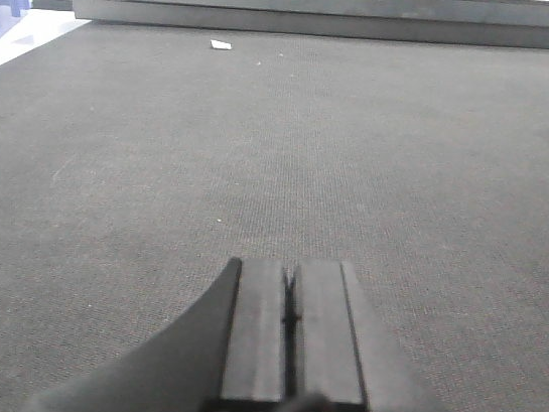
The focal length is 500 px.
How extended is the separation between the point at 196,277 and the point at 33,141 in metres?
0.266

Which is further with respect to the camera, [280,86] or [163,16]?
[163,16]

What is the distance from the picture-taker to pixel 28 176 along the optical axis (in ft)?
1.358

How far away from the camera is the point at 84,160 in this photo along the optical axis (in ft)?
1.462

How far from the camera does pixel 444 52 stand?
2.969 ft

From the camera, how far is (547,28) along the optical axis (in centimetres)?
99.9

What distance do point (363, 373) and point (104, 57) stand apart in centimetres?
76.0

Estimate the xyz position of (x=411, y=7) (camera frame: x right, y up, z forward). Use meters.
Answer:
(0.274, 0.398, 0.989)

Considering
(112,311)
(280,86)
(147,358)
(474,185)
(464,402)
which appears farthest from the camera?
(280,86)

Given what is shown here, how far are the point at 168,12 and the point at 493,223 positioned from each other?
807 millimetres

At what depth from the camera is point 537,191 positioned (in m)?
0.442

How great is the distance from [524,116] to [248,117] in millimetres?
344

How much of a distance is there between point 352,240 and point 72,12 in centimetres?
93.6

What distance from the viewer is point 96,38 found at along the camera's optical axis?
33.45 inches

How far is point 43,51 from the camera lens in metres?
0.760

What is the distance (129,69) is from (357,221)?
465mm

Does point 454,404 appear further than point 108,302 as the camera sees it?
No

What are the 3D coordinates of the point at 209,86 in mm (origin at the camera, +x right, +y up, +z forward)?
(-86, 158, 654)

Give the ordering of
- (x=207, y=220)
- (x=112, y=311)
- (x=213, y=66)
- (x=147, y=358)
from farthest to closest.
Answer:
1. (x=213, y=66)
2. (x=207, y=220)
3. (x=112, y=311)
4. (x=147, y=358)

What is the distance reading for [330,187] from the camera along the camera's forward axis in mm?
427

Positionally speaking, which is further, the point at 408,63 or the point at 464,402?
the point at 408,63

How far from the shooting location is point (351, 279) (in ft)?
0.366

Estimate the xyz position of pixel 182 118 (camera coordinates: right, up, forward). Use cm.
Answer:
(-10.1, 9.7, 55.0)
